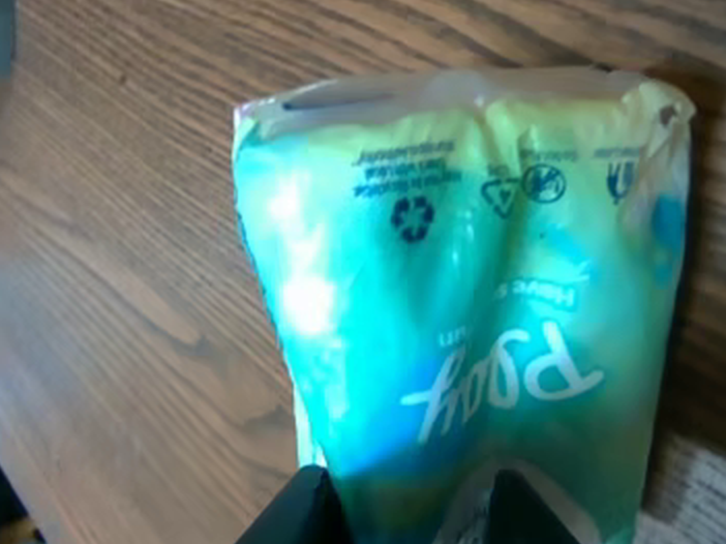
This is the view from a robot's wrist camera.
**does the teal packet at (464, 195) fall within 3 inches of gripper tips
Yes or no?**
yes

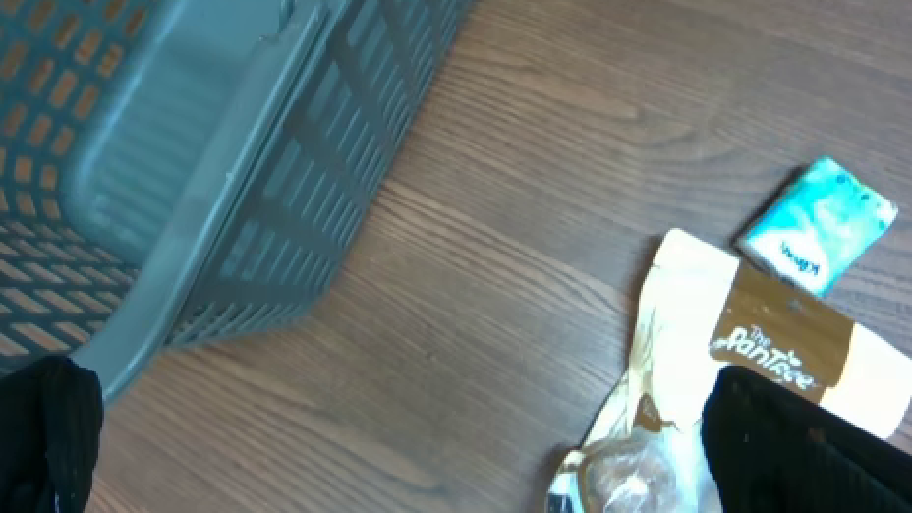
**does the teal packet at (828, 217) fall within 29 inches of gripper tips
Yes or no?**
yes

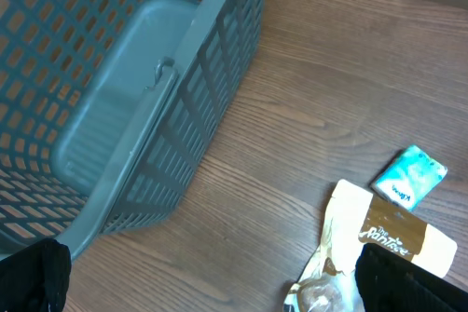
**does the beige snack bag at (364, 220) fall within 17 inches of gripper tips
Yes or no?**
yes

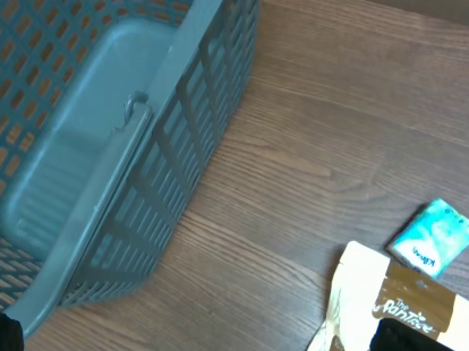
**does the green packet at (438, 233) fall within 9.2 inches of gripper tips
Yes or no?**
no

